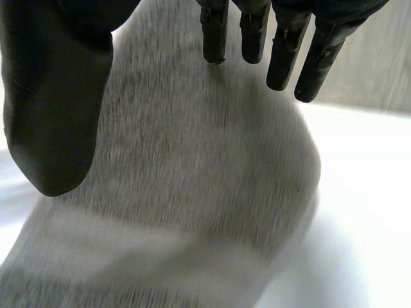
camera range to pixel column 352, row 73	648 millimetres
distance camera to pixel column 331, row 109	666 millimetres
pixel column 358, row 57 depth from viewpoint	627 millimetres
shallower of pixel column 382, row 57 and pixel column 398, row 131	pixel column 398, row 131
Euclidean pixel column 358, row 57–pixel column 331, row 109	139 millimetres
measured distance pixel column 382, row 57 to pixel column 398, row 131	218 millimetres
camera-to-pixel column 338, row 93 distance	684 millimetres
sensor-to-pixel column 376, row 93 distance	623 millimetres
